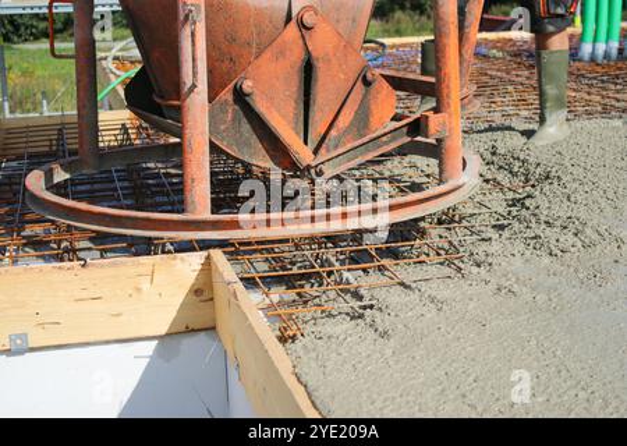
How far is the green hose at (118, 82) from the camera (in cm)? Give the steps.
Opposite edges: (98, 101), (140, 67)
Physical span ≈ 46.5 cm
Span in pixels = √((140 - 98)² + (101 - 67)²) = 54 px
Focal length ≈ 860 px
Depth = focal length · physical span / span in pixels = 860 · 46.5 / 54 = 740.6 cm
